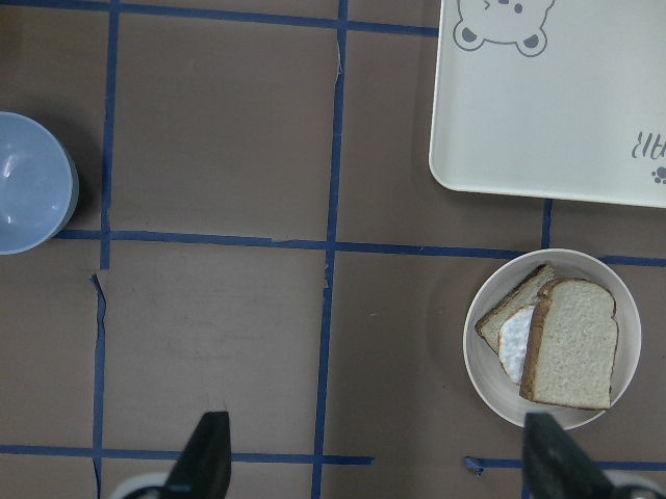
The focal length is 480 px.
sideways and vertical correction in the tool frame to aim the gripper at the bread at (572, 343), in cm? right: 23.6cm, then down: 7.6cm
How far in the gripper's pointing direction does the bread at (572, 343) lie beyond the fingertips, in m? 0.338m
